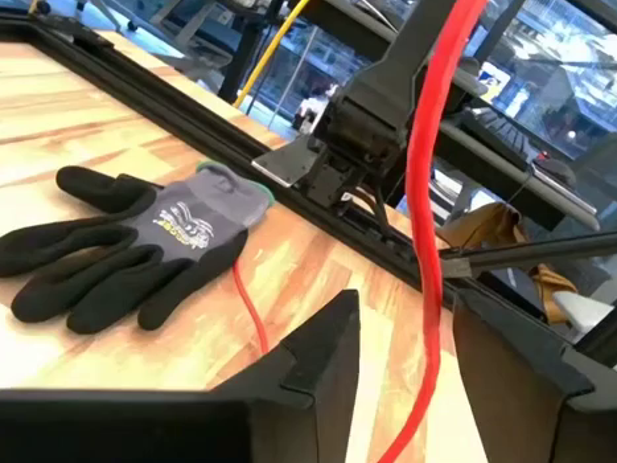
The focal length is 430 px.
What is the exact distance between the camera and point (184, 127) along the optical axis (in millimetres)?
494

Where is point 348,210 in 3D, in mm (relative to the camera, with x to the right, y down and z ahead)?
(48, -24, 501)

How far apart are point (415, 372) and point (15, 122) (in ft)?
1.298

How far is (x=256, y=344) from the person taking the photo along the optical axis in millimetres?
306

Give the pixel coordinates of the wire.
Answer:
(427, 257)

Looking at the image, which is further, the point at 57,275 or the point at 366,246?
the point at 366,246

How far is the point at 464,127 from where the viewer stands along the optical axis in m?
0.778

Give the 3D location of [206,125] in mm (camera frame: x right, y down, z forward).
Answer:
(-119, -126, 526)

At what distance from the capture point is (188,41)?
99.78 inches

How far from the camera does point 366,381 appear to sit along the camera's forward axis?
32.5 cm

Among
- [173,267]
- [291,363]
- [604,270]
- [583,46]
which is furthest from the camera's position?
[583,46]

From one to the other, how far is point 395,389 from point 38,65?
1.582 ft

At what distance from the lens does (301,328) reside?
0.268 feet

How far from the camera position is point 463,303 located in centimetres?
9.2

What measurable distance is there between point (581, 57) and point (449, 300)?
3113 mm

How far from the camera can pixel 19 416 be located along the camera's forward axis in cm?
3.8

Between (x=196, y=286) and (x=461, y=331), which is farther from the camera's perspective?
(x=196, y=286)

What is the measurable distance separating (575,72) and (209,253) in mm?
3307
